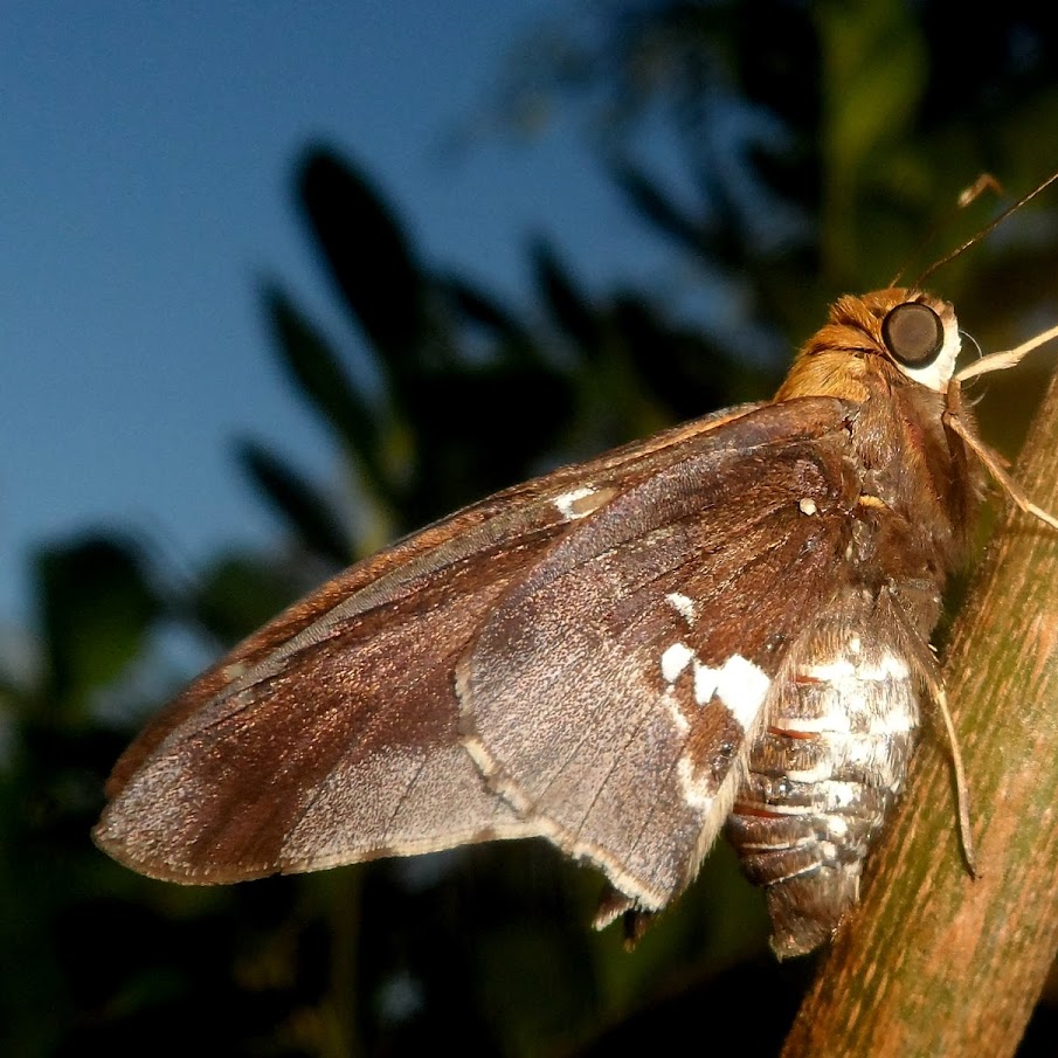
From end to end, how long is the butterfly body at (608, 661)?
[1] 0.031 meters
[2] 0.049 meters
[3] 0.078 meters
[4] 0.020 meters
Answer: 1
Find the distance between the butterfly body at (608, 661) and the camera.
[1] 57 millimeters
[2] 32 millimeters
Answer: 1
